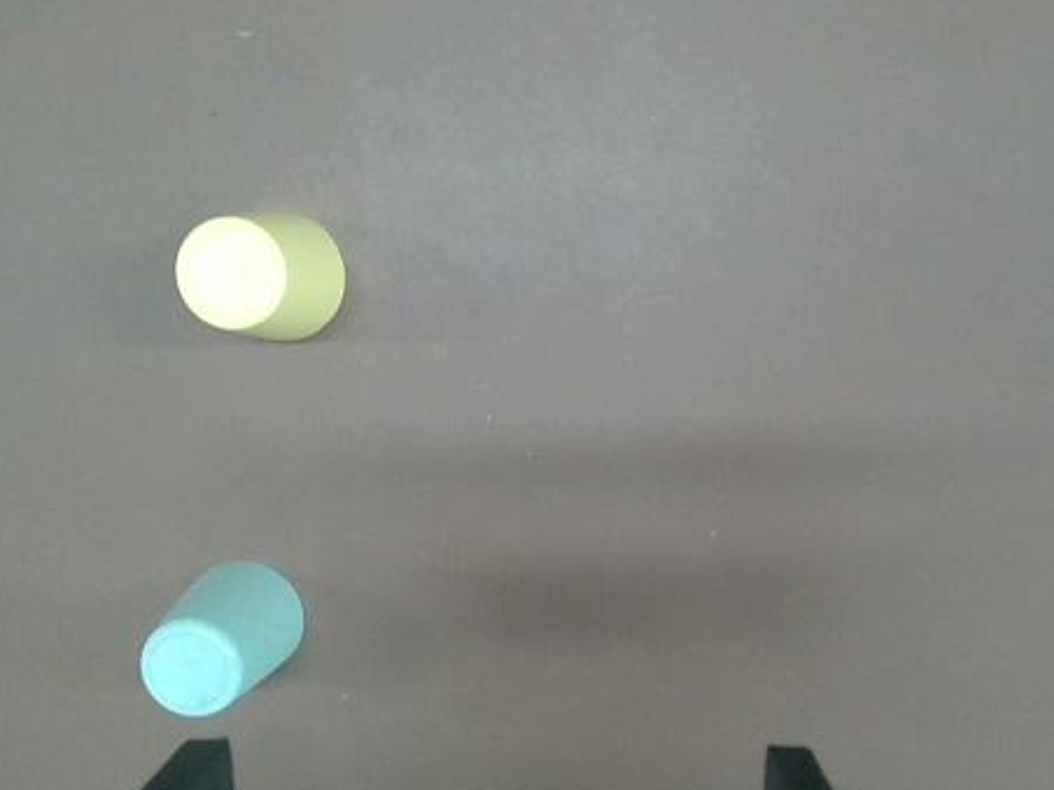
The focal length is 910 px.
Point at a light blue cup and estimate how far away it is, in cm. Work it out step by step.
Pixel: (232, 630)
Endpoints: (159, 702), (283, 579)
Size in pixels = √((283 - 159)² + (702 - 579)²) = 175 px
True size ≈ 9.9 cm
Depth = focal length × true size / size in pixels = 910 × 9.9 / 175 = 51.5 cm
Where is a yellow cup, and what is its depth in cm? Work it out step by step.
Pixel: (260, 271)
Endpoints: (260, 213), (260, 336)
Size in pixels = 336 - 213 = 123 px
True size ≈ 6.3 cm
Depth = focal length × true size / size in pixels = 910 × 6.3 / 123 = 46.6 cm
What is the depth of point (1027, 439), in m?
0.545
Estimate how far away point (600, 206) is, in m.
0.528
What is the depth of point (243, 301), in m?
0.454
